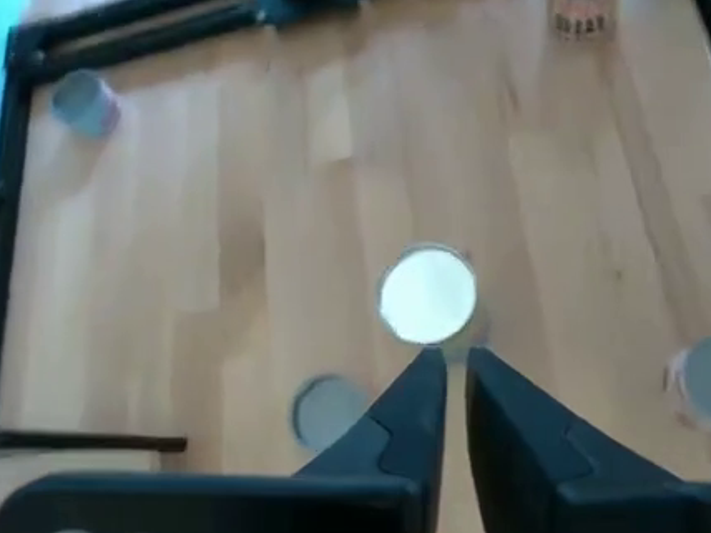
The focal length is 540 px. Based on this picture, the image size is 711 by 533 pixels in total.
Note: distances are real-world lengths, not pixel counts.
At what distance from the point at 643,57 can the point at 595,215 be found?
15.9cm

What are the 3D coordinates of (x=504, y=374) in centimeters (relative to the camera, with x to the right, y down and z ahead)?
(2.5, 1.8, 8.9)

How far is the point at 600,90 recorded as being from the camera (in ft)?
1.521

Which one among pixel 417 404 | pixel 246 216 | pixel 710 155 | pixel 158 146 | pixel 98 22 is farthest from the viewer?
pixel 98 22

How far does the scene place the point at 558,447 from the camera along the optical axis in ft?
0.207

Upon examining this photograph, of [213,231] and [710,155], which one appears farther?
[213,231]

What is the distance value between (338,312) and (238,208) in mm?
152

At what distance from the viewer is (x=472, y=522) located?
38.8 cm

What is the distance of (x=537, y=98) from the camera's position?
47.9 cm

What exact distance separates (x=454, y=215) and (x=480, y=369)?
38.5 cm

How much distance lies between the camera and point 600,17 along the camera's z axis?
0.459 m

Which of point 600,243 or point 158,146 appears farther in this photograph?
point 158,146

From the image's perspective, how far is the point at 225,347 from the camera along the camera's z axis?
493 millimetres

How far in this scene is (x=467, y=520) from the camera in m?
0.389

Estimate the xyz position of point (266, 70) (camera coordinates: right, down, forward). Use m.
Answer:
(-0.092, -0.206, 0.581)

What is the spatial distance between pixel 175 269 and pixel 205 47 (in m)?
0.260

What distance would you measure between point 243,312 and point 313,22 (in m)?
0.320

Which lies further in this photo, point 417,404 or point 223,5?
point 223,5

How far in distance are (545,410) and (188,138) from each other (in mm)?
567

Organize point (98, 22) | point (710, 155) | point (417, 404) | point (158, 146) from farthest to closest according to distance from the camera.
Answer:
point (98, 22) > point (158, 146) > point (710, 155) > point (417, 404)

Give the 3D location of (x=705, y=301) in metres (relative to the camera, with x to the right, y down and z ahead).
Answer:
(0.266, 0.027, 0.385)

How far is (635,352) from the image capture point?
1.275ft

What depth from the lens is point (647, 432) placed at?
370 millimetres
